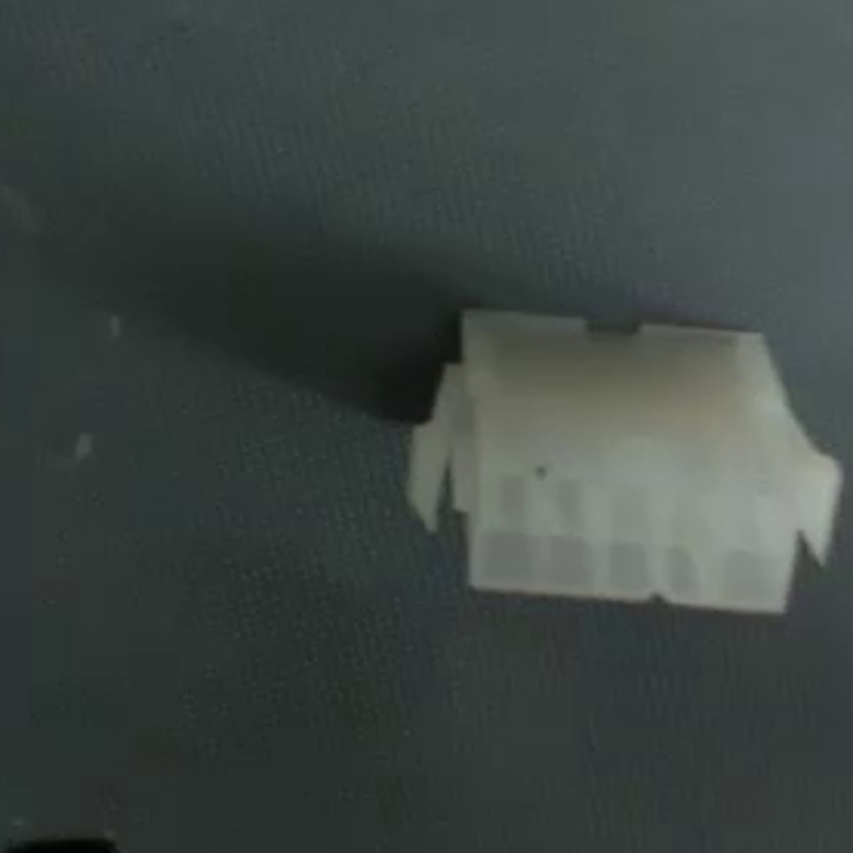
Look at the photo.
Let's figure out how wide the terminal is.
3.1 centimetres
